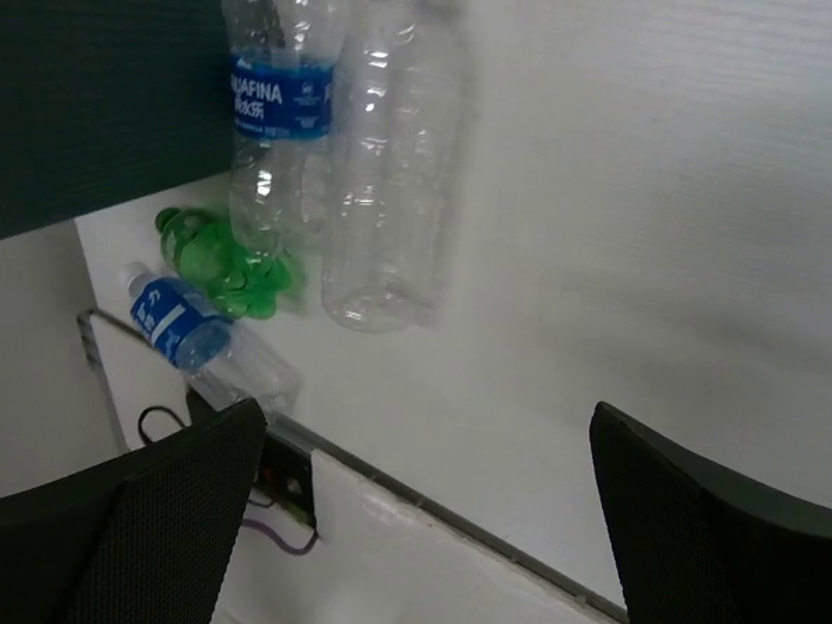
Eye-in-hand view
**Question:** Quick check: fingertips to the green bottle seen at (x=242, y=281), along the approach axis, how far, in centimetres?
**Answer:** 20.4

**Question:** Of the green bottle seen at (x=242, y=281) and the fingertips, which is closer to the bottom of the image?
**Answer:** the fingertips

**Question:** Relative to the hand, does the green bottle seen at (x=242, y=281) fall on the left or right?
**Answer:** left

